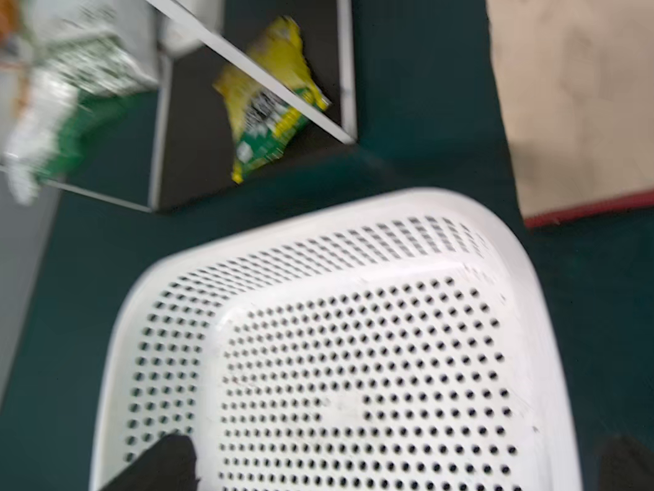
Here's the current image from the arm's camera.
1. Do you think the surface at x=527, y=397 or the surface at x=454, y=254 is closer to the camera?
the surface at x=527, y=397
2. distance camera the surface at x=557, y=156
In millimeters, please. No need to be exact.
roughly 264 mm
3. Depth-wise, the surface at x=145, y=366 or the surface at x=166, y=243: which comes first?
the surface at x=145, y=366
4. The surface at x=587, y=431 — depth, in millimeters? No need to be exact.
roughly 242 mm
